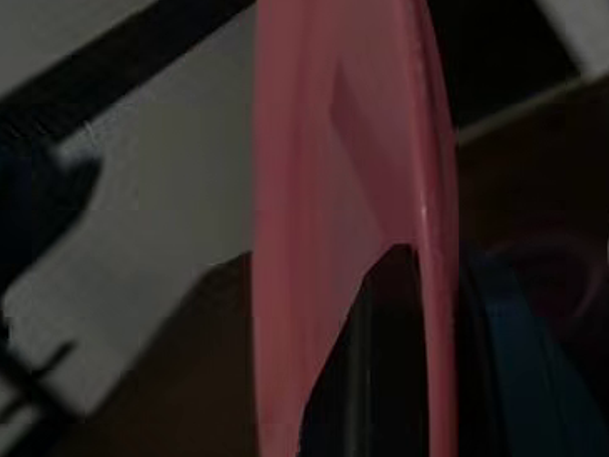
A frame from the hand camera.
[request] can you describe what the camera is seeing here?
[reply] it's a dim, blurry view with a smooth pink object, maybe plastic, running up the middle. behind it are patches of grey and dark brown, with dark shapes on the left and something bluish at the lower right.
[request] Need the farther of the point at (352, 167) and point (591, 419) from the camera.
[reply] It would be the point at (352, 167).
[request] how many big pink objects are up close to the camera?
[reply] there's just one.
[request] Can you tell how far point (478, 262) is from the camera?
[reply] Somewhere near 8.4 cm.
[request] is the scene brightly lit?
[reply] no, it's pretty dark.
